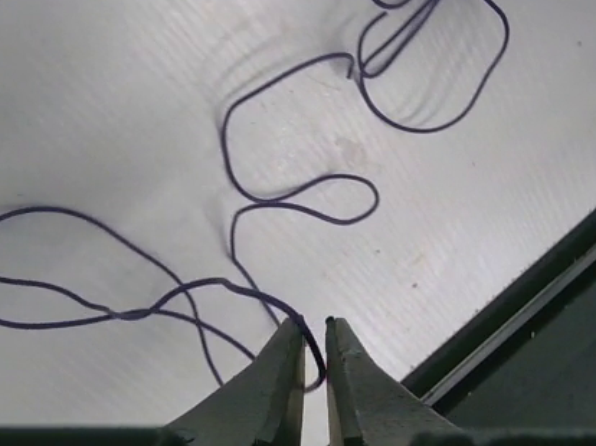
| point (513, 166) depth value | 268 mm |
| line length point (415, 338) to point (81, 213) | 167 mm |
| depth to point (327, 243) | 247 mm |
